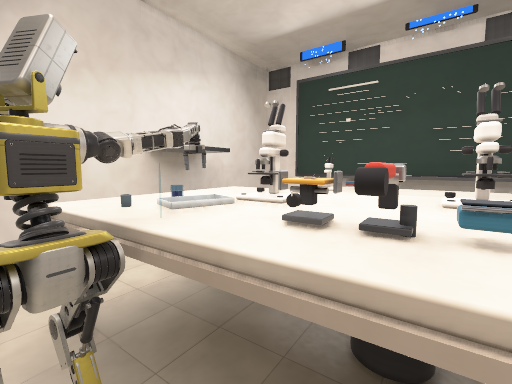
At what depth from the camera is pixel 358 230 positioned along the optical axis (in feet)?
2.76

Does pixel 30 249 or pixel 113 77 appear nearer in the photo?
pixel 30 249

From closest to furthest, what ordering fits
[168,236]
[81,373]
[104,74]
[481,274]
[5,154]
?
[481,274] → [5,154] → [168,236] → [81,373] → [104,74]

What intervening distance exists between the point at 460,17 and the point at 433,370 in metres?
4.92

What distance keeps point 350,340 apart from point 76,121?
3.40m

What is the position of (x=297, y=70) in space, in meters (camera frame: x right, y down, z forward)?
(0.895, -2.620, 5.653)

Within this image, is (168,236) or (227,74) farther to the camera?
(227,74)

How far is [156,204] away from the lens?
1.43 metres

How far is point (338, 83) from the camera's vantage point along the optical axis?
5057mm

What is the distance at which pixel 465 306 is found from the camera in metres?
0.39

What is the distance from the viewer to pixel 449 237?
2.482 feet

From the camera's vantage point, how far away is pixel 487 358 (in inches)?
14.29

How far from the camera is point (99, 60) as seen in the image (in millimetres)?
3144

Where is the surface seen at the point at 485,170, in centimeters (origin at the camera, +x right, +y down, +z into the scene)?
(114.1, -10.7, 130.3)

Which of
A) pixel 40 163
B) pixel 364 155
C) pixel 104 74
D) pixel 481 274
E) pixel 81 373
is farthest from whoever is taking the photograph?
pixel 364 155

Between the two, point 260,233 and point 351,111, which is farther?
point 351,111

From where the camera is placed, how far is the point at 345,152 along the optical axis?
5.08m

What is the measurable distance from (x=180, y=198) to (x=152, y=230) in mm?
689

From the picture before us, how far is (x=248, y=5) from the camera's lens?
3.64 meters

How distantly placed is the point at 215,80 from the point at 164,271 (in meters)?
3.59

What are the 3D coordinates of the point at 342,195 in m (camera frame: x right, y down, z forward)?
(0.625, 0.025, 1.894)

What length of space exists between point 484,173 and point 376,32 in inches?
160.79

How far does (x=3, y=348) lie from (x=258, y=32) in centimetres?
478.9
